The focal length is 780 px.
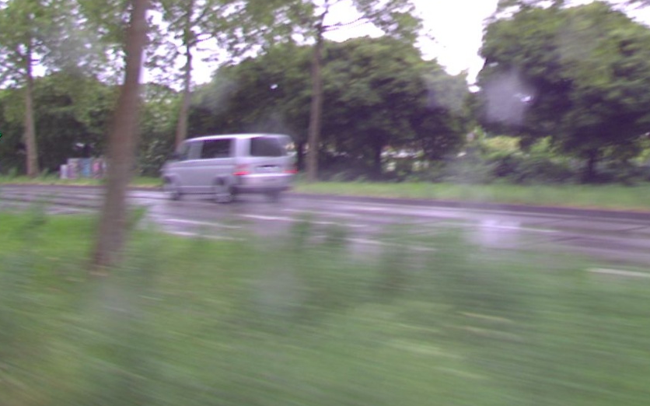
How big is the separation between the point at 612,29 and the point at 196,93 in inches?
851

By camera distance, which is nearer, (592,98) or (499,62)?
(592,98)

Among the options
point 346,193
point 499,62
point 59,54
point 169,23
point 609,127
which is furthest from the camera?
point 59,54

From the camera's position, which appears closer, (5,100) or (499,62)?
(499,62)

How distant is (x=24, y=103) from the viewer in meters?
47.9

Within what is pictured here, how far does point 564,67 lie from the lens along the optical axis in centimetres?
2107

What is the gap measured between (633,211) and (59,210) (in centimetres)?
1074

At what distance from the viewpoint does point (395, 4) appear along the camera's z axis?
26.9m

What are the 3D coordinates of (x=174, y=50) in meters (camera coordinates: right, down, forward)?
(-6.90, -6.97, 38.03)

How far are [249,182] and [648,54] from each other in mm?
13524

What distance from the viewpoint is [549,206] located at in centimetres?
1719

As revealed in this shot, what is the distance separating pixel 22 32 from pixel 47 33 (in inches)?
105

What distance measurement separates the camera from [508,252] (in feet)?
91.6

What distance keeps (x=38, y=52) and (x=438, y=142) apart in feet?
67.9

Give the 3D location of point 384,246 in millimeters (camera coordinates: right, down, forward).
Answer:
(882, 615, 11462)

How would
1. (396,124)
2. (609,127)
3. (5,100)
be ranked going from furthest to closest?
1. (5,100)
2. (396,124)
3. (609,127)

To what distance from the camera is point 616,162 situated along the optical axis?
29148mm

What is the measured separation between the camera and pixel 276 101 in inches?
1550

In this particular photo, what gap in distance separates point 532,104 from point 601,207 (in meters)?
11.7

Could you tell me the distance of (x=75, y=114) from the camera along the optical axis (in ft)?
162

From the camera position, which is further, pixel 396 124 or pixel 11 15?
pixel 11 15

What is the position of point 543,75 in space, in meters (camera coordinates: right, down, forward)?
(7.57, -4.25, 26.00)

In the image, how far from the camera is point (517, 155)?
3450 centimetres
